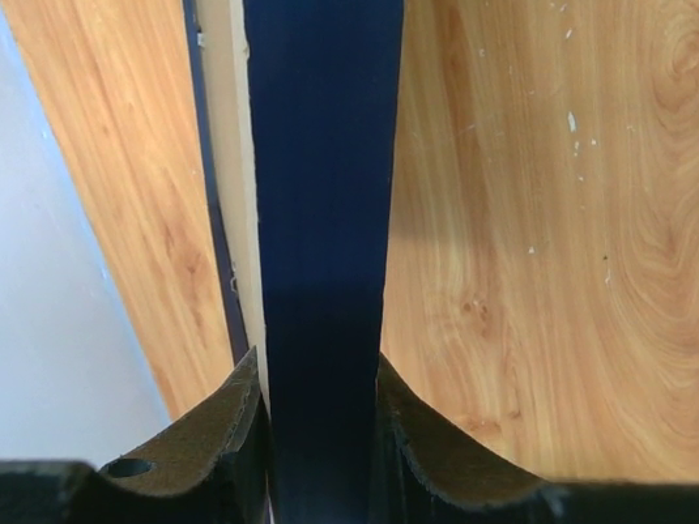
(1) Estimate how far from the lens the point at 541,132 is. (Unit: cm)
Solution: 27.8cm.
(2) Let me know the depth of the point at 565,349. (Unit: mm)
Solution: 321mm.
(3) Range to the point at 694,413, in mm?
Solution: 292mm.
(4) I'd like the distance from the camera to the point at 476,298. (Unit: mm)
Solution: 342mm.
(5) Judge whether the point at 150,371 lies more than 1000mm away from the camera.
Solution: No.
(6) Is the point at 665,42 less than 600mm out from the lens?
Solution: Yes.
